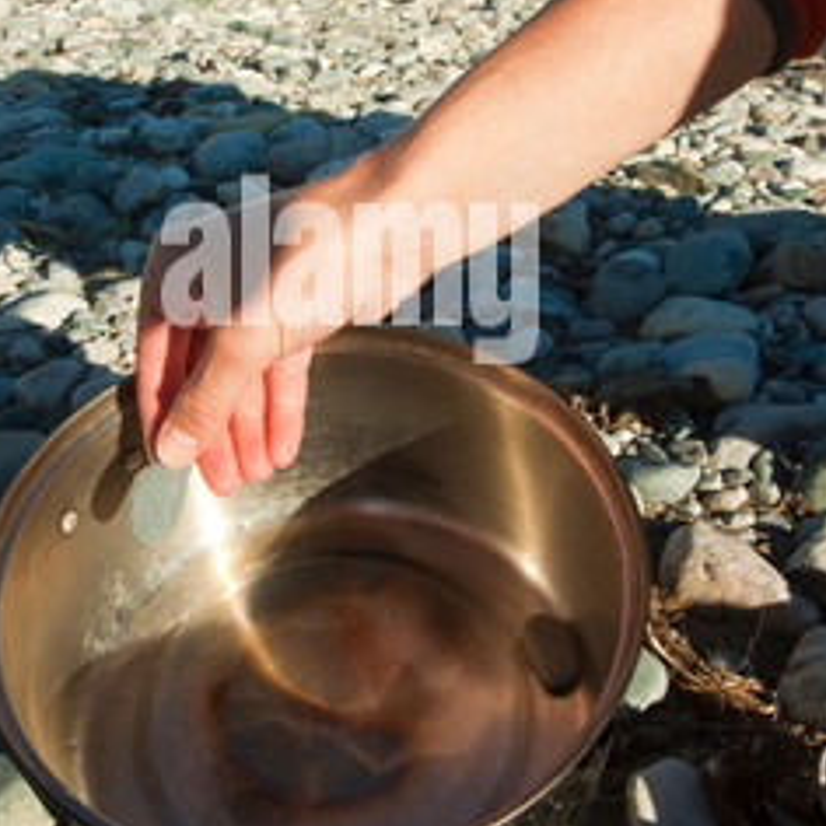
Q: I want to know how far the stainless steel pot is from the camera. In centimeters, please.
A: 47.8
